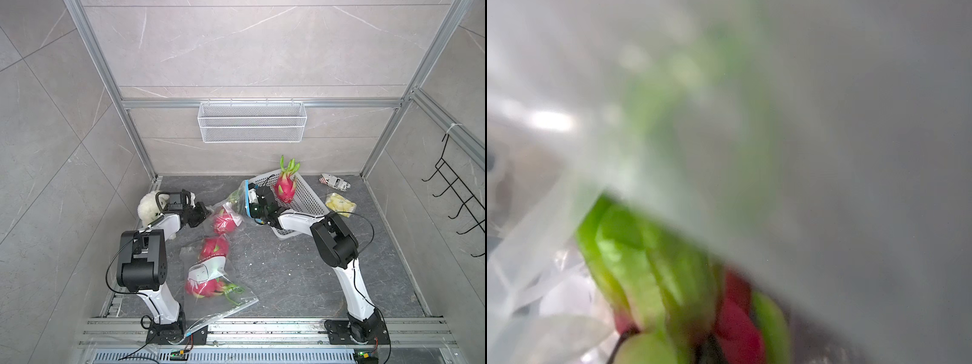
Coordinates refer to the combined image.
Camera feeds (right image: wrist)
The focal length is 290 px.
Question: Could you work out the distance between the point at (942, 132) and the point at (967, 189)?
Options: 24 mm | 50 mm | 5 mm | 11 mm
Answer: 24 mm

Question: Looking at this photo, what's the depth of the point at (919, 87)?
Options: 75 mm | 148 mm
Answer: 148 mm

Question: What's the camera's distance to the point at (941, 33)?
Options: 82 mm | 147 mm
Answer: 147 mm

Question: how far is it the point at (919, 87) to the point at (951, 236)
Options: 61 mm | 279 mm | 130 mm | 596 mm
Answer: 61 mm

